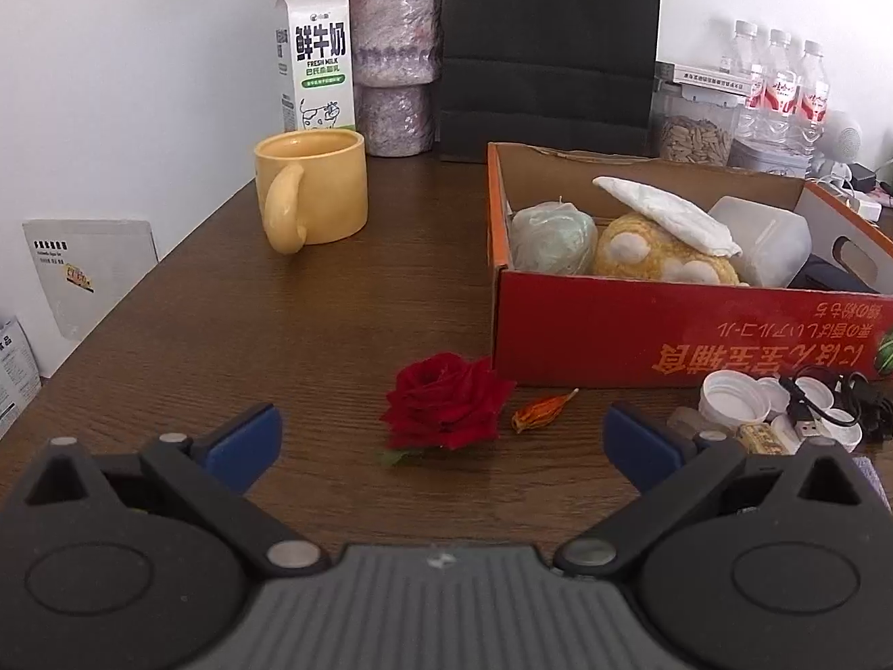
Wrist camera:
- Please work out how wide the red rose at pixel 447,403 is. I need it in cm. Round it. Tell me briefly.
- Around 5 centimetres across.
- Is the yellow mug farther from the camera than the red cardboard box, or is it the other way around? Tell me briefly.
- The yellow mug is the farther one.
